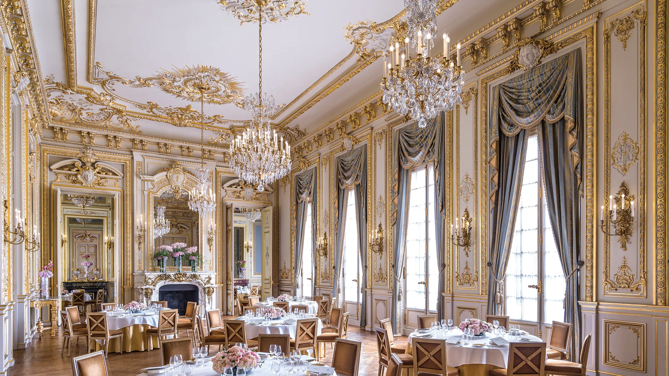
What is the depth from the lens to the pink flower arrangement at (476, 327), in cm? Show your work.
Edges: (460, 322), (490, 331)
Physical span across the line of sight ≈ 34.4 cm
Apparent span = √((490 - 460)² + (331 - 322)²) = 31 px
Focal length ≈ 490 px
Depth = focal length × physical span / apparent span = 490 × 34.4 / 31 = 543.7 cm
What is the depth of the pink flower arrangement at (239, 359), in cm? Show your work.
Edges: (212, 365), (260, 357)
Physical span across the line of sight ≈ 36.0 cm
Apparent span = √((260 - 212)² + (365 - 357)²) = 49 px
Depth = focal length × physical span / apparent span = 490 × 36.0 / 49 = 360.0 cm
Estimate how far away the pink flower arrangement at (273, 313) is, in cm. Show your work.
Edges: (262, 311), (285, 315)
Physical span across the line of sight ≈ 34.3 cm
Apparent span = √((285 - 262)² + (315 - 311)²) = 23 px
Depth = focal length × physical span / apparent span = 490 × 34.3 / 23 = 730.7 cm
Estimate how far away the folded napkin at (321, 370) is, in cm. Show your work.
Edges: (308, 367), (335, 372)
Physical span across the line of sight ≈ 22.6 cm
Apparent span = √((335 - 308)² + (372 - 367)²) = 27 px
Depth = focal length × physical span / apparent span = 490 × 22.6 / 27 = 410.1 cm
